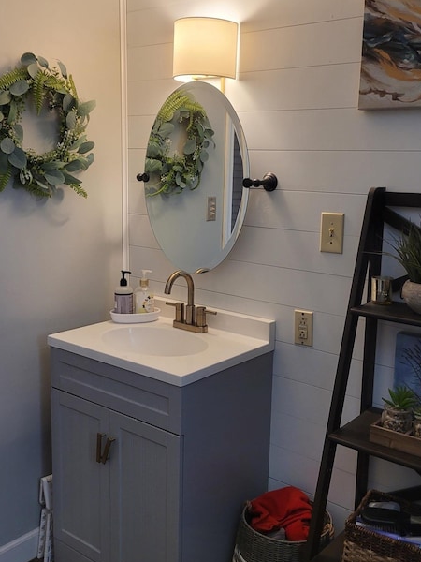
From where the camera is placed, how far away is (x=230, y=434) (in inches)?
74.8

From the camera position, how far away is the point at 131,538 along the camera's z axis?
1.91m

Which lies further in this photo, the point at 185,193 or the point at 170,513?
the point at 185,193

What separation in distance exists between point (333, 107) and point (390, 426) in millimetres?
956

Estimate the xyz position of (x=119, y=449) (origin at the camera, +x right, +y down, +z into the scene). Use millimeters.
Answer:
(-285, 526, 1903)

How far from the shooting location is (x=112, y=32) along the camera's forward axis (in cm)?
232

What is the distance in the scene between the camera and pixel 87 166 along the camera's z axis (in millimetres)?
2212

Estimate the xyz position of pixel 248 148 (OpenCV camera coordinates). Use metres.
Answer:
(0.13, -0.46, 2.04)

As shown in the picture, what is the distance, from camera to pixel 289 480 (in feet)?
6.79

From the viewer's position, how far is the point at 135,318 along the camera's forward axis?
2257 mm

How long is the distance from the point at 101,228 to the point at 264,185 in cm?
75

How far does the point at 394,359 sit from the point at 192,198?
92 cm

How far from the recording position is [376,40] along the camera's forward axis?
165 cm

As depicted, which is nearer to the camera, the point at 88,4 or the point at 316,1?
the point at 316,1

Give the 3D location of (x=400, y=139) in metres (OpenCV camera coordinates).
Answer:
(0.55, -0.41, 1.68)

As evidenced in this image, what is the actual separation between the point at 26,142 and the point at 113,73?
1.67ft

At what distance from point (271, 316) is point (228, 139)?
0.63 meters

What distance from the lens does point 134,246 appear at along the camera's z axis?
8.11ft

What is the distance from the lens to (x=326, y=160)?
72.6 inches

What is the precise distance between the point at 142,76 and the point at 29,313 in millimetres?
1003

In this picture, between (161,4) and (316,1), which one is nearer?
(316,1)
